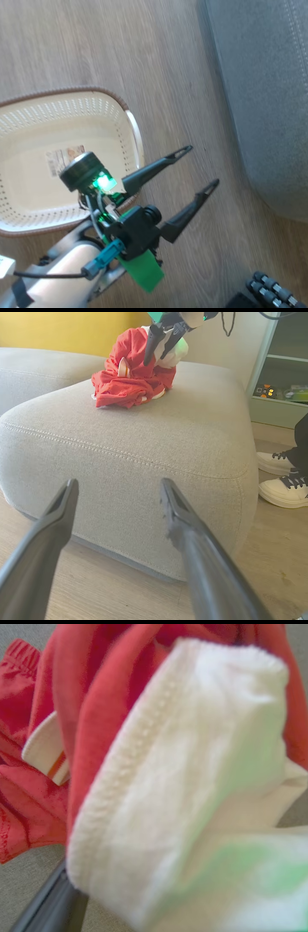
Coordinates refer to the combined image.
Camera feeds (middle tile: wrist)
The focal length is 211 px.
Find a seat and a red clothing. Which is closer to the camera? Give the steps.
Seat: at (126, 449), depth ≈ 35.1 cm
Red clothing: at (130, 376), depth ≈ 42.8 cm
Comparison: 35.1 < 42.8
Closer to the camera: seat
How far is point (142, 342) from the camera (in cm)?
42.7
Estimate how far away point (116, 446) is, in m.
0.356
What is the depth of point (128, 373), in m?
0.425
